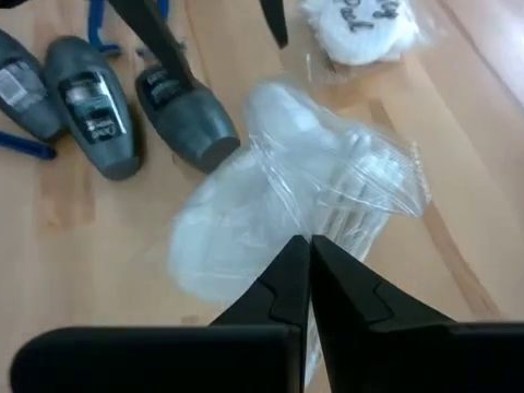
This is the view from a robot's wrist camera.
Operator: I want to know how far the dark tubes is from the camera. Give it in inches. Answer in JSON.
Robot: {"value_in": 9.4}
Operator: Quick one: is one of the dark tubes under 0.82 in wide? Answer in JSON.
Robot: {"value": false}
Operator: How much length does the dark tubes have? Give it in inches. Answer in JSON.
Robot: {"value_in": 4.5}
